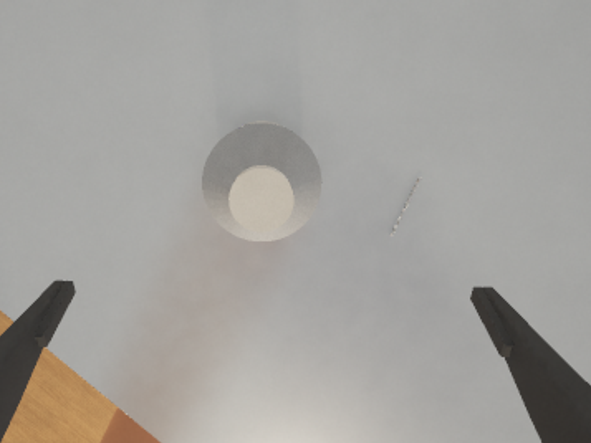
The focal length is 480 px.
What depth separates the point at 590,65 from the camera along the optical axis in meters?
0.396

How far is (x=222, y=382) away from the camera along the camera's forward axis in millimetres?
436

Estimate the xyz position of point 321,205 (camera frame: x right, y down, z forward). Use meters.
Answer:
(0.020, -0.015, 0.407)

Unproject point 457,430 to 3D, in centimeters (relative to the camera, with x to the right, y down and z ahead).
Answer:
(14.0, 18.2, 46.1)

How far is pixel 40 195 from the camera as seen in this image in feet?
1.272

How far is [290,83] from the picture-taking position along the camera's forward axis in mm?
382

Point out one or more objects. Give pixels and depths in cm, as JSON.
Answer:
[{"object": "bottle", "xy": [262, 185], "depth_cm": 21.8}]

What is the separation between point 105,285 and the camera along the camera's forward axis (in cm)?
40.9

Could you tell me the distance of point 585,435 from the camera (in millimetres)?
87

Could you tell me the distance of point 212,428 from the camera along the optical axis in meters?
0.445

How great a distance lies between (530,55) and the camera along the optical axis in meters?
0.391
